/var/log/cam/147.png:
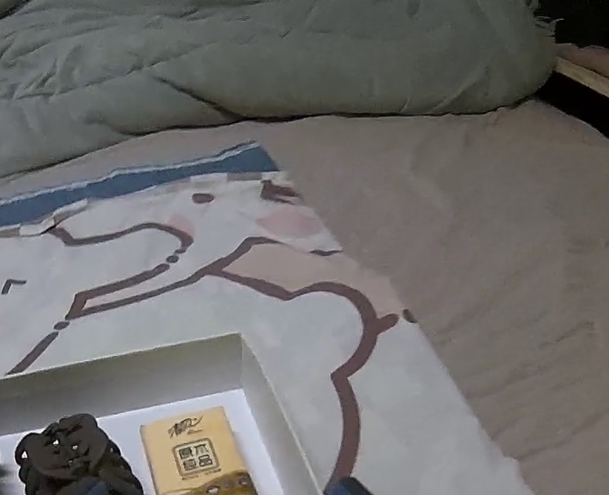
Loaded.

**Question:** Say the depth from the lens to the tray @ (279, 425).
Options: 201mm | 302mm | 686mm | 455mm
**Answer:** 302mm

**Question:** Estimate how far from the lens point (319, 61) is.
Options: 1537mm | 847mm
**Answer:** 847mm

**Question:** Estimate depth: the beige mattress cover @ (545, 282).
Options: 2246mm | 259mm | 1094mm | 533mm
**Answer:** 533mm

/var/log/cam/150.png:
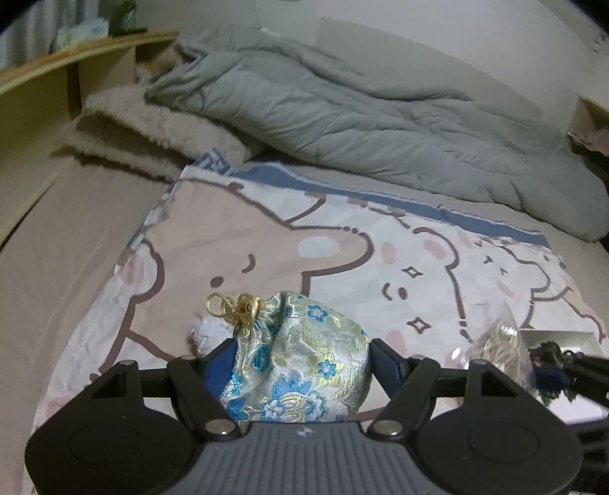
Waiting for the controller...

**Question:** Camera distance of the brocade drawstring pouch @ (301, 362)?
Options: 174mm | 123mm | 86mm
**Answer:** 123mm

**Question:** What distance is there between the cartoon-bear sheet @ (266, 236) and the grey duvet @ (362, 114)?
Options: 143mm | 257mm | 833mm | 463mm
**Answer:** 463mm

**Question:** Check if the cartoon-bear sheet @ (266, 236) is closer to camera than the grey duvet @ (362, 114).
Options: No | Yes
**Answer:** Yes

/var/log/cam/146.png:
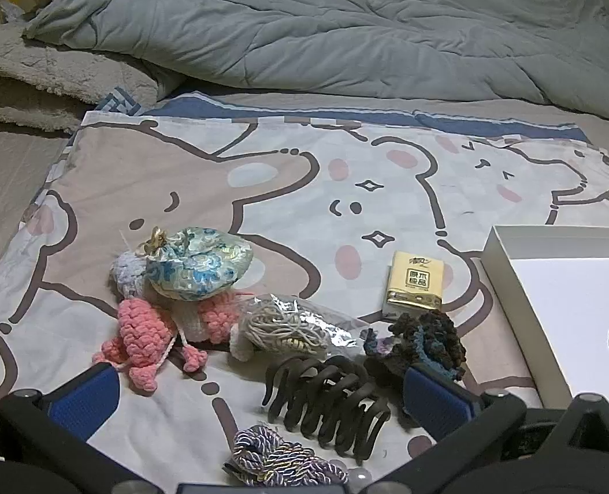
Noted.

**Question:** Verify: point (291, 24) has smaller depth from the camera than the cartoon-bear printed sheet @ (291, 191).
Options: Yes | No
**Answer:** No

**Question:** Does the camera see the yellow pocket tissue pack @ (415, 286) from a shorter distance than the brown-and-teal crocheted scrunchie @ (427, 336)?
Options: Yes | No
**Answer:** No

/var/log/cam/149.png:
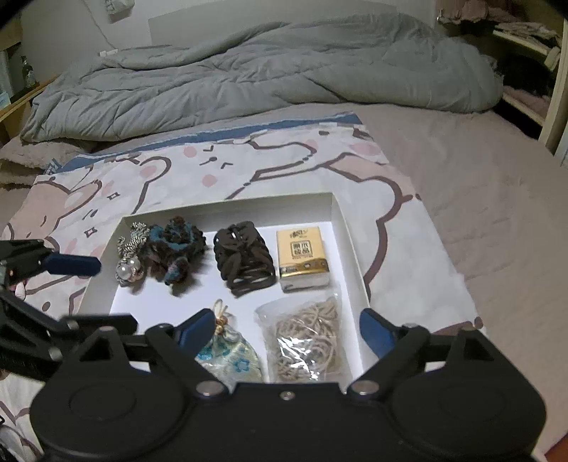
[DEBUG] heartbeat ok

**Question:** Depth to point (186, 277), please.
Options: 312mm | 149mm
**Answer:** 312mm

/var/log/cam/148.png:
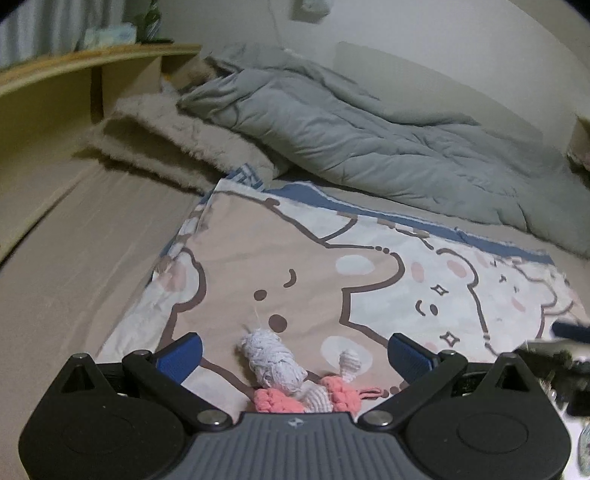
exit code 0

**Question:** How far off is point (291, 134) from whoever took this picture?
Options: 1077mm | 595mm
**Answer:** 595mm

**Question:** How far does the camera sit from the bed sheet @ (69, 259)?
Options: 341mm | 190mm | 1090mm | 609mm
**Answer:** 341mm

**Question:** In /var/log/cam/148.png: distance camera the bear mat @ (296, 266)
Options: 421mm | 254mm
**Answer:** 421mm

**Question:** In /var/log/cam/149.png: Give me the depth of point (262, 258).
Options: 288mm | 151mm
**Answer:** 288mm

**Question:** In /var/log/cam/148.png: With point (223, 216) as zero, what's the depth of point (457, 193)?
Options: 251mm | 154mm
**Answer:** 251mm

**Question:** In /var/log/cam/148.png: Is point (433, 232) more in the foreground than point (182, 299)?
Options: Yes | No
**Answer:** No

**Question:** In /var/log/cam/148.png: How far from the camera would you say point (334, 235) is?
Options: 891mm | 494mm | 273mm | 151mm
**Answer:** 494mm

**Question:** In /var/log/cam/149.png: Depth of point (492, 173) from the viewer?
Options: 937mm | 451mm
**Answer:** 451mm

